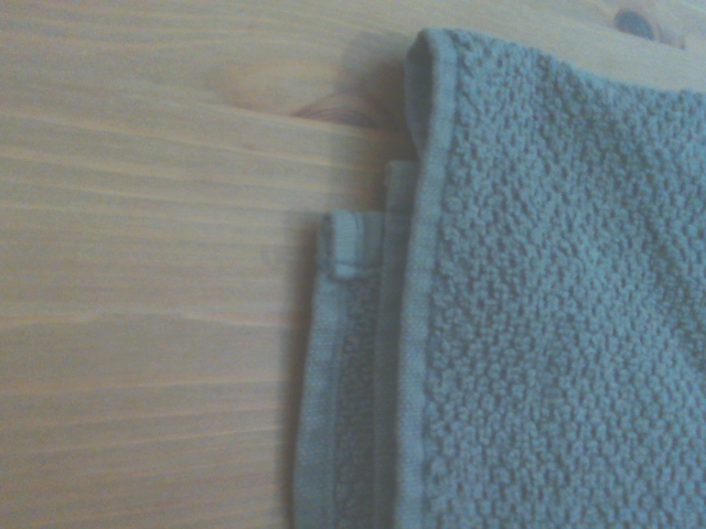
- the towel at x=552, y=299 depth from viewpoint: 0.160 m
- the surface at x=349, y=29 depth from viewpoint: 0.171 m
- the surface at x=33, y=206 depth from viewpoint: 0.129 m
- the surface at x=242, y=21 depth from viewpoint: 0.157 m
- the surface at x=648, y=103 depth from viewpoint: 0.190 m
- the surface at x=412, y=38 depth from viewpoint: 0.182 m
